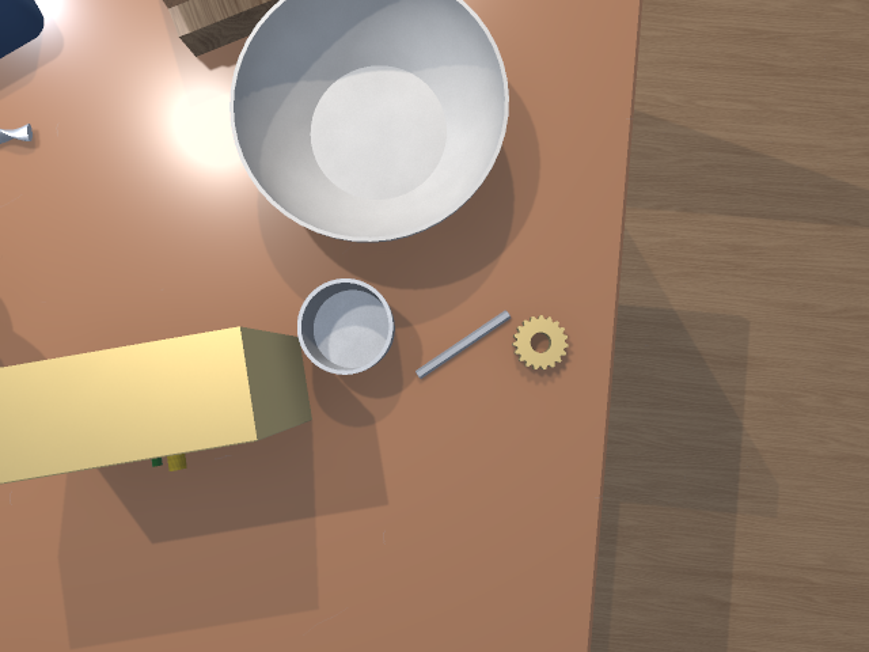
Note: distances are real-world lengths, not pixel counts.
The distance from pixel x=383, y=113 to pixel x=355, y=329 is 0.108 m.
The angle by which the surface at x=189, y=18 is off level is 0 degrees.
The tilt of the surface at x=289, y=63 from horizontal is 50 degrees.
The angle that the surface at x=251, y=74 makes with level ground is 72 degrees.
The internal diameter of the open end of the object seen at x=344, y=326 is 0.039 m.
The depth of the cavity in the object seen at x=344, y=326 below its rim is 0.021 m.
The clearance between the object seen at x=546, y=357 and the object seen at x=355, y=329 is 0.056 m.
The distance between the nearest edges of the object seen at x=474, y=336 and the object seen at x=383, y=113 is 0.056 m.
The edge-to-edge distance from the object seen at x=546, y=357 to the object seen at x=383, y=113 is 0.062 m.
